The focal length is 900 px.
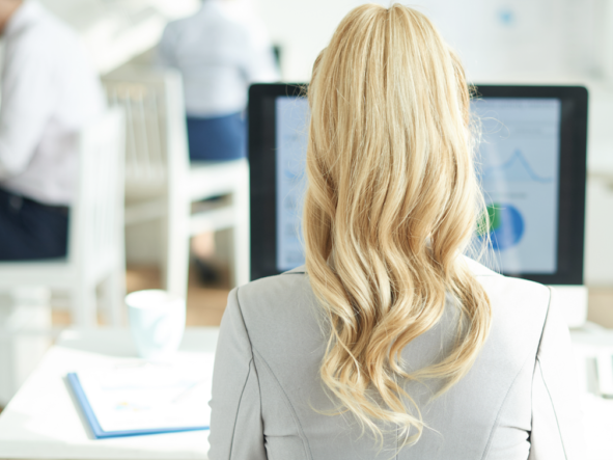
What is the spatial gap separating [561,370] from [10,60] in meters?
2.00

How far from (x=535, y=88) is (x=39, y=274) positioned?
60.1 inches

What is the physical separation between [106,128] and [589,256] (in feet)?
7.53

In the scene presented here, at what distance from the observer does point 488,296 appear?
87 centimetres

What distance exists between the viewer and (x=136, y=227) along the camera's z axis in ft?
13.7

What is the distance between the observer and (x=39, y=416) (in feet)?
3.90

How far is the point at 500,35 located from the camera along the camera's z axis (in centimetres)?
387

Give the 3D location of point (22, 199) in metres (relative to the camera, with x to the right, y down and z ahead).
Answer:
(-0.76, -0.08, 2.49)

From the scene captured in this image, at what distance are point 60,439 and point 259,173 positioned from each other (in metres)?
0.46

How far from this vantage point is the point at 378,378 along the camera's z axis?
32.8 inches

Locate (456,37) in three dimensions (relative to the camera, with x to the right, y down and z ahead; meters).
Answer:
(0.66, -0.84, 3.89)

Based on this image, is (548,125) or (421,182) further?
(548,125)

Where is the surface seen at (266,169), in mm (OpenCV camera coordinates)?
(-59, -89, 1338)

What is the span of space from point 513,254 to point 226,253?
9.46 feet

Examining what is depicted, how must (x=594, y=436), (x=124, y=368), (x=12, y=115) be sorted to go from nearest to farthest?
(x=594, y=436)
(x=124, y=368)
(x=12, y=115)

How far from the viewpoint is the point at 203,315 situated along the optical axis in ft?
11.5

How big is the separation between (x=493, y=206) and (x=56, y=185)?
60.2 inches

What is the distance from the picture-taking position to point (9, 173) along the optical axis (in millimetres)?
2469

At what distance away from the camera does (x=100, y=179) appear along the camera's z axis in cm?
248

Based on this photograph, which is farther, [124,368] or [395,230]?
[124,368]

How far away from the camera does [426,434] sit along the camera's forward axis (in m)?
0.85

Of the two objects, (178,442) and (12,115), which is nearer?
(178,442)

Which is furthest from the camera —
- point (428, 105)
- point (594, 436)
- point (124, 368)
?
point (124, 368)
